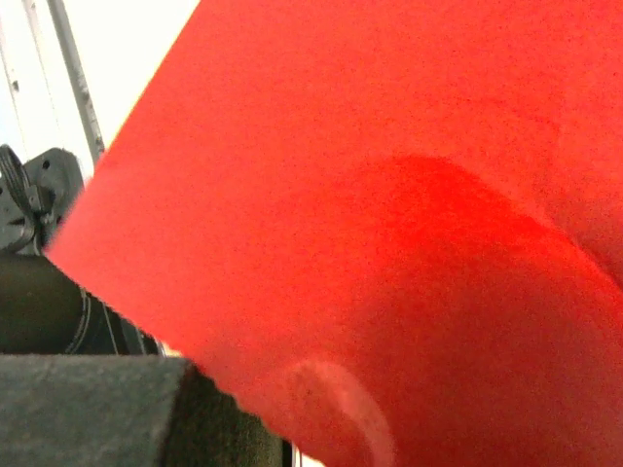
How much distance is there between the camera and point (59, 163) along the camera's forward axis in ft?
0.899

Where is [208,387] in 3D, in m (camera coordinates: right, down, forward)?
(-0.008, 0.013, 0.035)

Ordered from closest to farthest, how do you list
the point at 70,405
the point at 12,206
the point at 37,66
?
the point at 70,405 → the point at 12,206 → the point at 37,66

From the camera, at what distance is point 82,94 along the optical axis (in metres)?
0.290

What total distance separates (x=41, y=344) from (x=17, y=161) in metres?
0.122

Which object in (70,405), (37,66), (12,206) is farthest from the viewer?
(37,66)

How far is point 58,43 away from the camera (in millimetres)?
299

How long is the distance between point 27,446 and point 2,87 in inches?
14.22

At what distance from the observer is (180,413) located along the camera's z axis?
0.105ft

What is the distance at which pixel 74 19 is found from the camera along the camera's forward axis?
0.302 meters

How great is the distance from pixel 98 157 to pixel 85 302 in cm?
9.7

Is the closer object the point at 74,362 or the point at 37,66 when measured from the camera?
the point at 74,362

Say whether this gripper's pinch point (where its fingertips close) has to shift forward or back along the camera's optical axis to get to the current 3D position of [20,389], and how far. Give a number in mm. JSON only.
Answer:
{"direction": "back", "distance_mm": 115}

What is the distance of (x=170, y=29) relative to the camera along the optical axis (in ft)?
0.902

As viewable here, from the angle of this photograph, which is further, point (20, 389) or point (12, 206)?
point (12, 206)

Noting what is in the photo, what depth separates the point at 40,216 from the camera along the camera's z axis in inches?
10.70

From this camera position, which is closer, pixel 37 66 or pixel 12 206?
pixel 12 206

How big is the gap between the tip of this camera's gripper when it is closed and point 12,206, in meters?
0.239

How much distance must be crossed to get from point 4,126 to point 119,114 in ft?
0.302

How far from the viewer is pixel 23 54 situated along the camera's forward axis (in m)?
0.308

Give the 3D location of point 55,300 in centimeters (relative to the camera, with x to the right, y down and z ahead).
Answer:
(-13.6, 3.5, 22.8)

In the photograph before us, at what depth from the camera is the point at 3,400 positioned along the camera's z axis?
0.112 feet

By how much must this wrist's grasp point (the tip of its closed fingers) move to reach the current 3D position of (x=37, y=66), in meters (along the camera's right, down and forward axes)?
(-0.198, -0.135, 0.153)

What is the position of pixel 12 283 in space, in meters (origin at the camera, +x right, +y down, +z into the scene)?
(-0.146, 0.025, 0.210)

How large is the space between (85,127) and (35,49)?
7.9 cm

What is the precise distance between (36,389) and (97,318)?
0.779 feet
